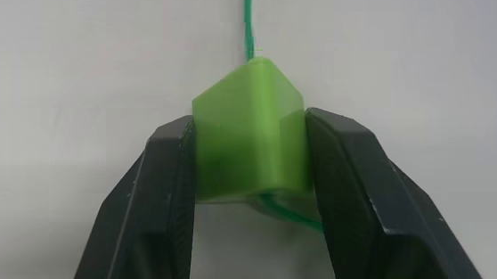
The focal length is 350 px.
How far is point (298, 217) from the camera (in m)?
0.09
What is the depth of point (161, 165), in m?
0.07
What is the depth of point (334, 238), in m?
0.07
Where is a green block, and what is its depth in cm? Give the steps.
Location: (250, 115)
Edge pixels: (241, 66), (255, 195)
Size in the image = √((255 − 241)² + (195 − 66)²) = 130 px
Physical size ≈ 3.1 cm
Distance from the camera = focal length × physical size ÷ size in the image = 350 × 3.1 ÷ 130 = 8.3 cm
